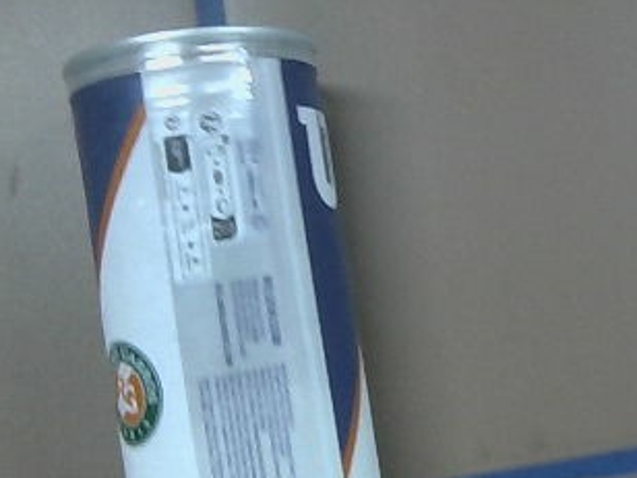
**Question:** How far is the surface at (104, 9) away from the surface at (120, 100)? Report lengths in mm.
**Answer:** 84 millimetres

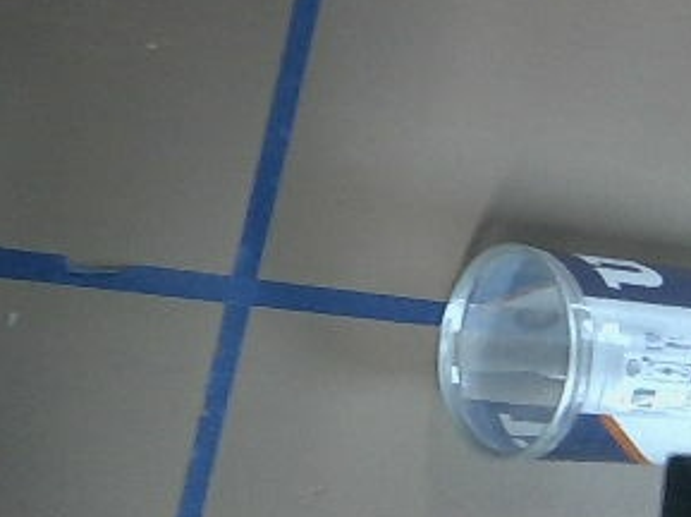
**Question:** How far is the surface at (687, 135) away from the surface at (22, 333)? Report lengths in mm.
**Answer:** 273 millimetres

